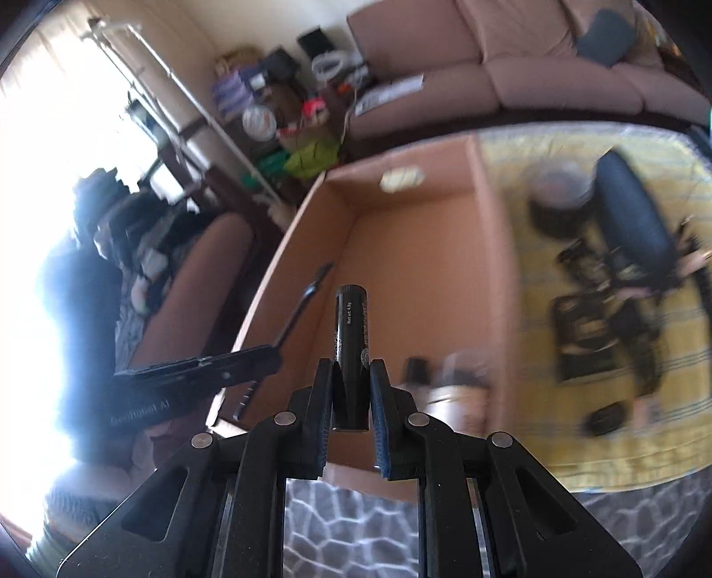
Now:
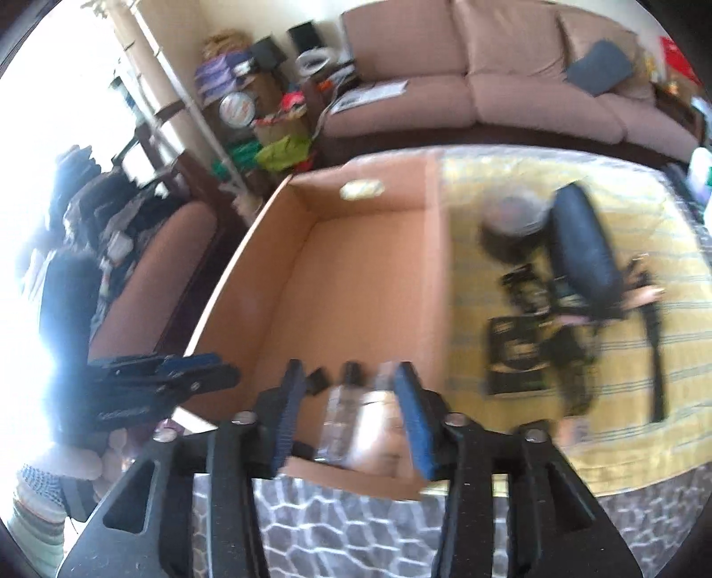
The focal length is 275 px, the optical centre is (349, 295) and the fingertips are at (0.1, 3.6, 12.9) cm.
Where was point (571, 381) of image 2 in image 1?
[641, 357]
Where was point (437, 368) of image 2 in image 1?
[510, 354]
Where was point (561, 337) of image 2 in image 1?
[625, 311]
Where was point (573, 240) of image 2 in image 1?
[622, 209]
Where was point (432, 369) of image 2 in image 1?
[505, 356]
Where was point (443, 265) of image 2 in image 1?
[502, 245]
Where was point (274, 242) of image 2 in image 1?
[315, 241]
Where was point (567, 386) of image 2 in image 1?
[637, 363]
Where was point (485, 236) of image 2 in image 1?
[534, 214]
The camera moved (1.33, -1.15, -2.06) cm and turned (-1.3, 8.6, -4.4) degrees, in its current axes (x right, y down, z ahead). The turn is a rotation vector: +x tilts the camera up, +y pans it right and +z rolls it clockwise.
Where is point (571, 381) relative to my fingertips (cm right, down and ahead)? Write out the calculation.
Match in image 1: (641, 357)
Lens distortion: too large to triangulate
Estimated depth: about 17.3 cm
Right of the camera: about 19.4 cm
Down from the camera: about 7.5 cm
From the fingertips = (right, down, depth) - fingertips = (19.4, 7.5, 17.3) - (0.1, 3.6, 12.9) = (19.3, 3.9, 4.4) cm
Between the fingers? no
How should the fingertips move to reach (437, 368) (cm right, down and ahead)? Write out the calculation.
Match in image 1: (510, 354)
Lens distortion: too large to triangulate
Estimated depth: about 15.8 cm
Right of the camera: about 5.4 cm
Down from the camera: about 4.5 cm
From the fingertips = (right, down, depth) - fingertips = (5.4, 4.5, 15.8) - (0.1, 3.6, 12.9) = (5.3, 0.9, 2.9) cm
Between the fingers? no
